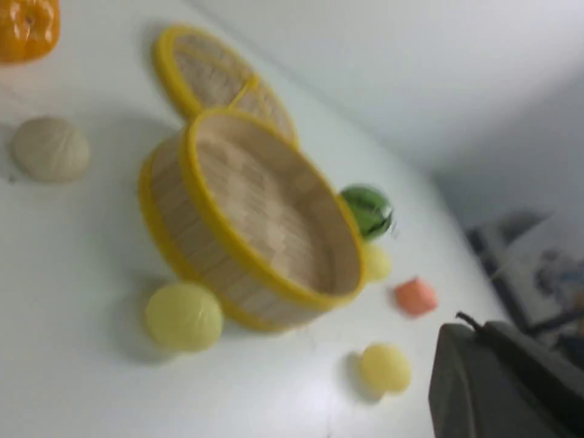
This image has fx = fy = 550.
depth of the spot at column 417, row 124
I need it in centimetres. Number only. 108.3
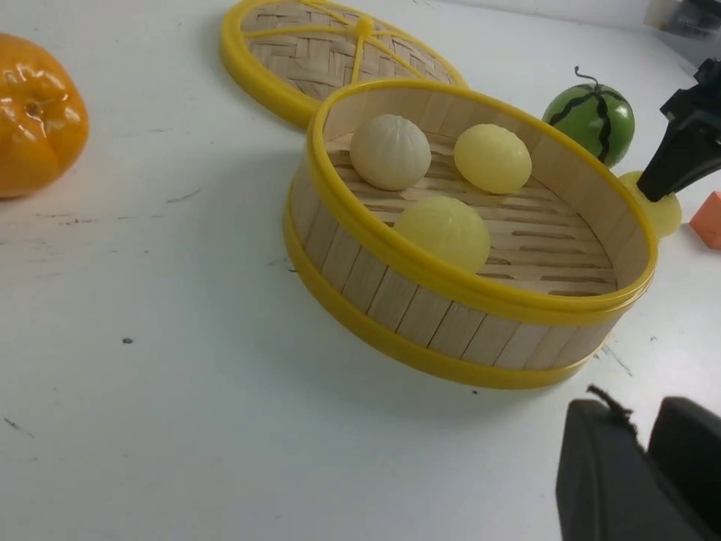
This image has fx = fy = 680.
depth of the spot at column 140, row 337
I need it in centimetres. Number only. 32.0
